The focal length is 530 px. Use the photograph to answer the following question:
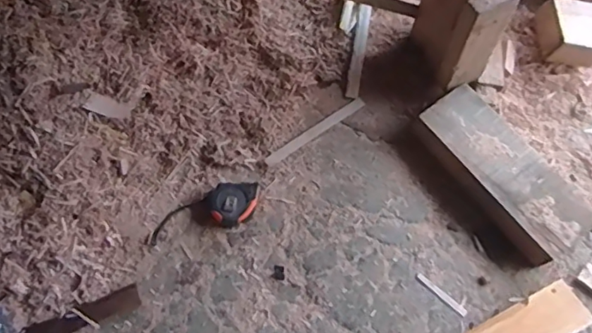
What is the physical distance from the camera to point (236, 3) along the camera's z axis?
99.8cm

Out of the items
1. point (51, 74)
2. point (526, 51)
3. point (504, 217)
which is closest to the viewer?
point (51, 74)

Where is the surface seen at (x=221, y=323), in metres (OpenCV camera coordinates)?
(-0.122, 0.251, 0.870)

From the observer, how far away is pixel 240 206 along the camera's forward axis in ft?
2.988

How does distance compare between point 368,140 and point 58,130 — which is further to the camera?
point 368,140

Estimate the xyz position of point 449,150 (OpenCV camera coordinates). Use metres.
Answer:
(0.264, -0.030, 0.961)

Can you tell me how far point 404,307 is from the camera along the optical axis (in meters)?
0.897

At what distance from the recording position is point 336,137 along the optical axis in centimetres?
100.5

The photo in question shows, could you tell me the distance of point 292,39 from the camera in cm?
104.2

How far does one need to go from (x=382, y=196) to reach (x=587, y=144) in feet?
1.275

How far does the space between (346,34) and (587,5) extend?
1.526ft

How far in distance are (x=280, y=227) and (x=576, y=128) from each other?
0.576 metres

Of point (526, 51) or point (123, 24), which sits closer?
point (123, 24)

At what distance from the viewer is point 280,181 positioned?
3.163 ft

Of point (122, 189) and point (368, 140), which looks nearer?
point (122, 189)

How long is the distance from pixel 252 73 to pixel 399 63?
0.290m

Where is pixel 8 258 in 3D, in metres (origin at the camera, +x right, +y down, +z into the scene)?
(-0.464, 0.149, 0.826)

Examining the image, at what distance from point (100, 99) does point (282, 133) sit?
33.6cm

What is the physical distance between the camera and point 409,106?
1048 millimetres

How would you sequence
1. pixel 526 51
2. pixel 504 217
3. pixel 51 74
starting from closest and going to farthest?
pixel 51 74 < pixel 504 217 < pixel 526 51

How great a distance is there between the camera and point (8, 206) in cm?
83.0

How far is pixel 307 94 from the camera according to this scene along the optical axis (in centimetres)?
102.4

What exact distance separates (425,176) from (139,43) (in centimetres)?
56.4
